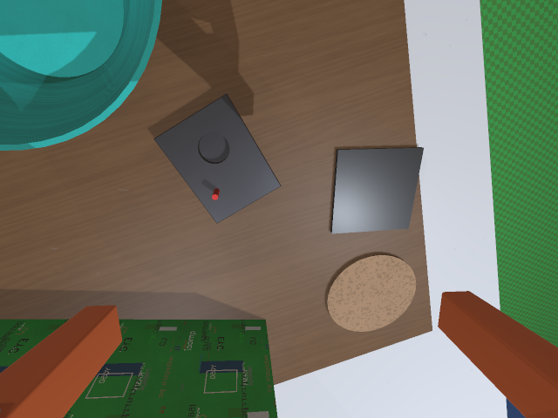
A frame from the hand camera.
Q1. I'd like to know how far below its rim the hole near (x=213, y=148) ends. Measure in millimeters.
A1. 6 mm

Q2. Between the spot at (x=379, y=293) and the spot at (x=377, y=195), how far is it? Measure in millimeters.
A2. 103 mm

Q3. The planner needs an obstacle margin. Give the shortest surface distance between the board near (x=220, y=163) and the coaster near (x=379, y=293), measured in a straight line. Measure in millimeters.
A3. 103 mm

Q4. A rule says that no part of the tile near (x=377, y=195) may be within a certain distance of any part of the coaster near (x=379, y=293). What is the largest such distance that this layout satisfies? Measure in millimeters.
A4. 25 mm

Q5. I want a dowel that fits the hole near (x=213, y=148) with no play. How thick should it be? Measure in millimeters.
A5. 21 mm

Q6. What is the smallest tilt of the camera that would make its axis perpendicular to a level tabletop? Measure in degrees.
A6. 22 deg

